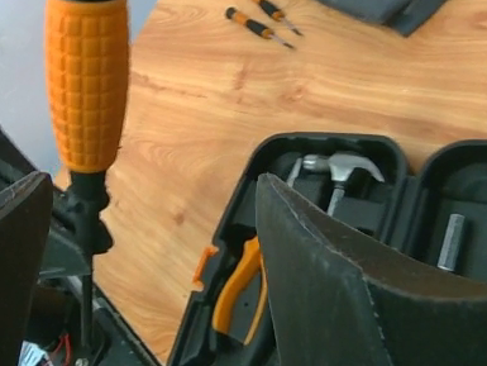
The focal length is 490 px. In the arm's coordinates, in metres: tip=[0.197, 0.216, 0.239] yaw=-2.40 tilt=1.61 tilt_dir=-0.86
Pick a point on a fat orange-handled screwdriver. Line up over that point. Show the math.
Fat orange-handled screwdriver: pixel (85, 8)
Spot straight below the gripper: (460, 361)
Error right in the picture: about 0.015 m (as if seen from straight overhead; perspective puts the point's pixel left of the landing spot)
Error up in the picture: about 0.034 m
Picture right, in the arm's axes = (cos(yaw), sin(yaw)) = (cos(-2.40), sin(-2.40)) = (-0.737, -0.675)
Picture up, in the arm's axes = (-sin(yaw), cos(yaw)) = (0.675, -0.737)
Move = error right * picture right + error up * picture up = 0.015 * (-0.737, -0.675) + 0.034 * (0.675, -0.737) = (0.012, -0.035) m
Goal = tip + move = (0.197, 0.216) + (0.012, -0.035) = (0.209, 0.181) m
Length of the move = sqrt(0.012^2 + (-0.035)^2) = 0.037 m
Lined up before moving (within 0.02 m)? 0.037 >= 0.02, so no
